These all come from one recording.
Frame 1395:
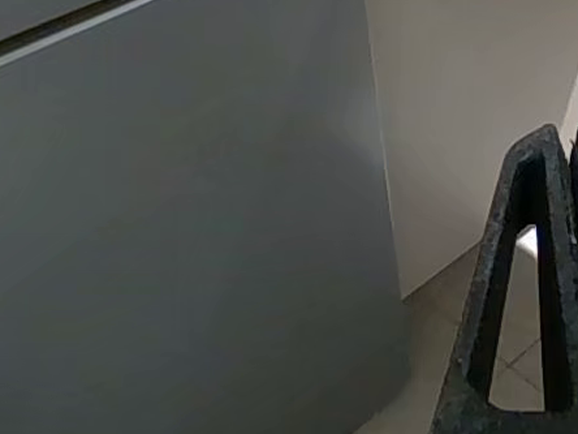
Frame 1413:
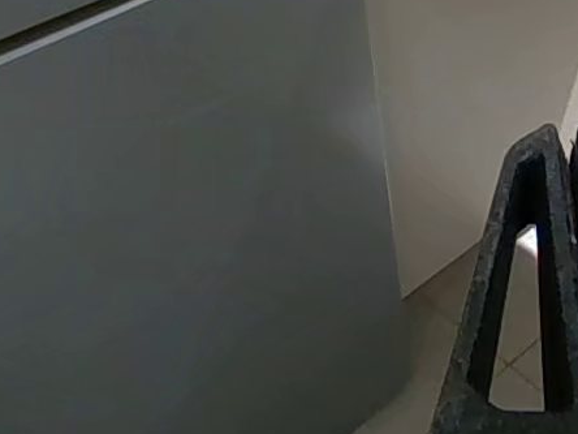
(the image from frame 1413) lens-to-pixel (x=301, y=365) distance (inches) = 36
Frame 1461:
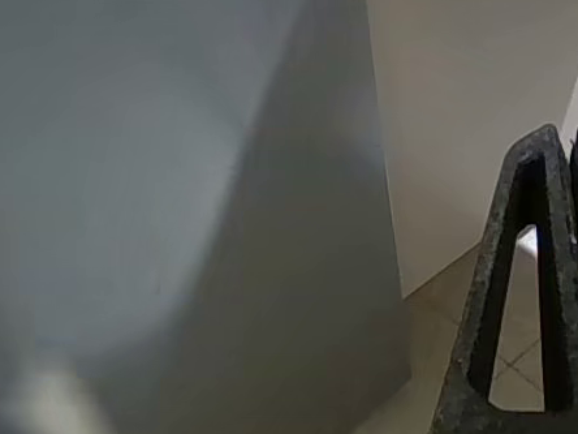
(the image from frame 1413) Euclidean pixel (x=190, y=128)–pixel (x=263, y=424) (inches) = 15
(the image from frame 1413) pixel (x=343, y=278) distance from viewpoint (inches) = 35
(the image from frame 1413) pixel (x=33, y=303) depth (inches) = 27
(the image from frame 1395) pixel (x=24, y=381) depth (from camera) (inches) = 29
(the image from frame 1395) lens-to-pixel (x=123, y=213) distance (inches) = 28
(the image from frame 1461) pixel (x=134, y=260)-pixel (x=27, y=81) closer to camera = pixel (x=27, y=81)
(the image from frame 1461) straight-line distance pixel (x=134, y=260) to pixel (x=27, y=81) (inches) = 7
